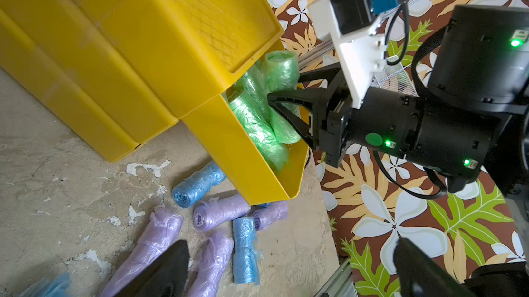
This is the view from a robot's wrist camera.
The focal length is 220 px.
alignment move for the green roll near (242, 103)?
left by 2.4 inches, up by 0.0 inches

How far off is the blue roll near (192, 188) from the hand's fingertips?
about 10.9 inches

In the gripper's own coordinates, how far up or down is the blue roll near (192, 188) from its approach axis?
down by 5.2 inches

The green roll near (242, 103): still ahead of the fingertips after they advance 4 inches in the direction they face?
yep

